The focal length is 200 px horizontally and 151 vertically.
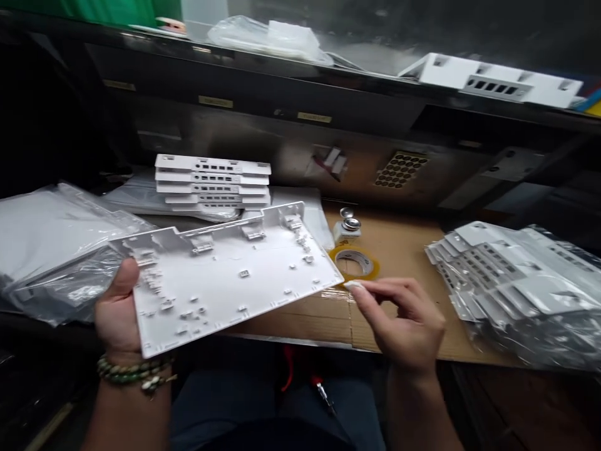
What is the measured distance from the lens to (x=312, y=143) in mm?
541

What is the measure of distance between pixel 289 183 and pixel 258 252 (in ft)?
1.39

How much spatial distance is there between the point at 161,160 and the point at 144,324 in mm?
381

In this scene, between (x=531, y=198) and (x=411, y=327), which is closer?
(x=411, y=327)

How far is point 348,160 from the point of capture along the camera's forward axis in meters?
0.55

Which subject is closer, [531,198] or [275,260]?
[275,260]

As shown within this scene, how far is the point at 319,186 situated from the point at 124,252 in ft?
1.71

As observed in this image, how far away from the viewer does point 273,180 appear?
2.067 ft

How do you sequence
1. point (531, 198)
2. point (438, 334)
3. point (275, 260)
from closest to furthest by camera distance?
point (438, 334), point (275, 260), point (531, 198)

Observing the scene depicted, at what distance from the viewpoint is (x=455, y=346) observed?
1.164 feet

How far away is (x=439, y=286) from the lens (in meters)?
0.46

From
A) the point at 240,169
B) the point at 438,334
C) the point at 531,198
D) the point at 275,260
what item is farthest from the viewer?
the point at 531,198

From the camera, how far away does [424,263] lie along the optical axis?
1.657 feet

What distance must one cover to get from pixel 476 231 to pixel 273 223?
1.373 feet

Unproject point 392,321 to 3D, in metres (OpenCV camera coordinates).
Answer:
(0.094, 0.130, 0.198)

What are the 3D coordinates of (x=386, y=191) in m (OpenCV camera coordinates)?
(0.273, -0.145, 0.624)

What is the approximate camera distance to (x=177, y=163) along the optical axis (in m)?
0.40

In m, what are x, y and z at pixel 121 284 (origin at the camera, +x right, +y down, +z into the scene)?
(-0.184, 0.080, 0.201)

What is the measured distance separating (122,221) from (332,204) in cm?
56.4

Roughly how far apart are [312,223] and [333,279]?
265 mm

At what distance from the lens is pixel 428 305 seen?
19.5 cm

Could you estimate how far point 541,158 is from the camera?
0.49 metres
